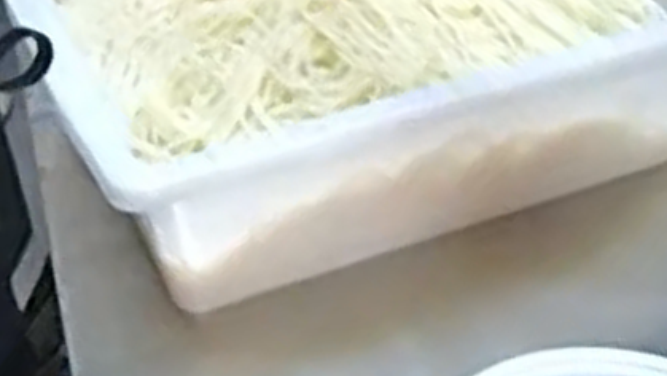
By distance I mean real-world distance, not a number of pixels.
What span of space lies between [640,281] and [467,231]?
0.341 feet

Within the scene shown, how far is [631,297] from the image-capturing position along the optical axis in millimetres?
719

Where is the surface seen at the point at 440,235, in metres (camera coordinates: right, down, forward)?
(0.064, 0.028, 0.751)

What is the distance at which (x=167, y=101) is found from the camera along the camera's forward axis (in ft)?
2.360

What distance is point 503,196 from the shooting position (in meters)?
0.755

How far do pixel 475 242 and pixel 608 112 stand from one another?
111mm

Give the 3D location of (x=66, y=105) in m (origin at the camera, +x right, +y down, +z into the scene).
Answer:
(-0.142, -0.043, 0.659)

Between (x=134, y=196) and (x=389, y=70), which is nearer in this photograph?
(x=134, y=196)

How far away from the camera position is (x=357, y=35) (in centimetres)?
74.0

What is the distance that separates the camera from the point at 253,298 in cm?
72.7

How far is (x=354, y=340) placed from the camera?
0.699 m

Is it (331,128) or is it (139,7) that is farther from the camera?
(139,7)

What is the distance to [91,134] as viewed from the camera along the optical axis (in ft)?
2.124

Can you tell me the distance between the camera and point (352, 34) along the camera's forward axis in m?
0.741

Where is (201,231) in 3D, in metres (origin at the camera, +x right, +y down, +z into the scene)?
(-0.072, 0.024, 0.678)

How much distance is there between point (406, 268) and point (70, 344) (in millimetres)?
197

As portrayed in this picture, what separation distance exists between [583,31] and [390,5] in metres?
0.121

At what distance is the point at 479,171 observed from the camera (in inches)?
28.81

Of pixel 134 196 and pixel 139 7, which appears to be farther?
pixel 139 7

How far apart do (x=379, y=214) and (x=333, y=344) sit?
0.256 feet

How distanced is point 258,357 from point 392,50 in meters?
0.194
